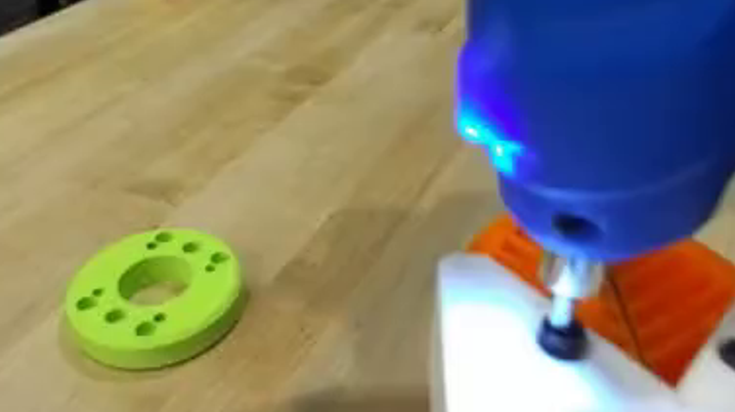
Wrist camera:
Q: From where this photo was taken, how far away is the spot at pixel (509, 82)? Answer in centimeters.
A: approximately 10.9 centimeters
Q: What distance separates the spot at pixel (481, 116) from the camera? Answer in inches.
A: approximately 3.7 inches
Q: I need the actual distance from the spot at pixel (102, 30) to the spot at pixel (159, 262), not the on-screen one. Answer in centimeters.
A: approximately 37.1 centimeters
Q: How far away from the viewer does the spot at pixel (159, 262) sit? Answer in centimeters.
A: approximately 39.8 centimeters
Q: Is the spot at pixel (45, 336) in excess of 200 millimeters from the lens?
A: yep
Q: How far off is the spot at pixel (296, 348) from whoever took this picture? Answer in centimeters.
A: approximately 37.0 centimeters
